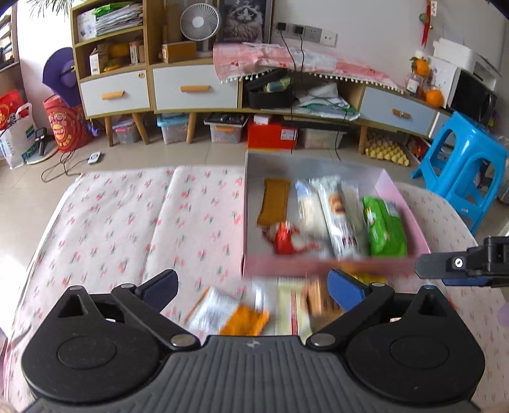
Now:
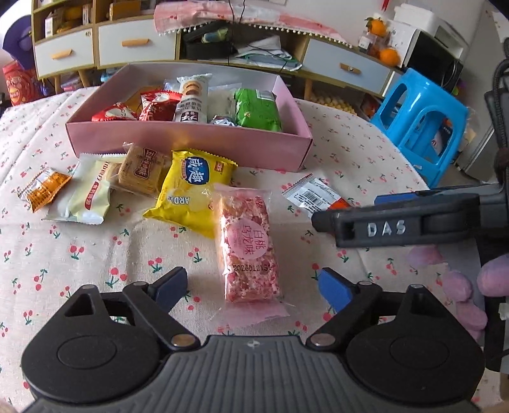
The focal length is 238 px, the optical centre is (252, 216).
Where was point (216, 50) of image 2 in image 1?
[278, 99]
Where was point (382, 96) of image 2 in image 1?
[429, 137]
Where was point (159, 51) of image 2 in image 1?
[221, 99]
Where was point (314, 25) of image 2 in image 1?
[368, 71]
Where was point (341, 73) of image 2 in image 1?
[394, 119]
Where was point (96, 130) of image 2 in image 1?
[278, 264]
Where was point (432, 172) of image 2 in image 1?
[476, 213]
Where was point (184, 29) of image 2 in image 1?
[245, 77]
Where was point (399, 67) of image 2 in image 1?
[444, 108]
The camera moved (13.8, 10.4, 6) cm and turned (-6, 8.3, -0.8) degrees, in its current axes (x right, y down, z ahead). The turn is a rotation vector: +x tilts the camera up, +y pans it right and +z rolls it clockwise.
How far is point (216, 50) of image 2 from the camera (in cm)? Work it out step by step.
In image 1: (278, 99)
Lens distortion: too large to triangulate
Depth by eye ≈ 78.2 cm
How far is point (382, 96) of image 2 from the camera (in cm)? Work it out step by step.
In image 1: (429, 137)
Lens distortion: too large to triangulate
Depth by eye ≈ 98.7 cm
